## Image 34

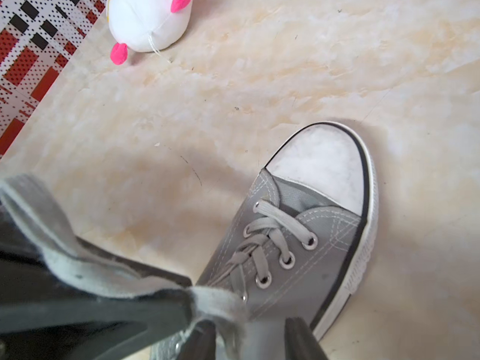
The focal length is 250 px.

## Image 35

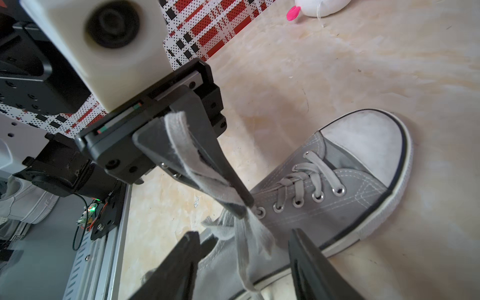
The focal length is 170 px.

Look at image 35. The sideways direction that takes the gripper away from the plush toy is left.
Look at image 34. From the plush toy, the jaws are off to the right as seen in the photo.
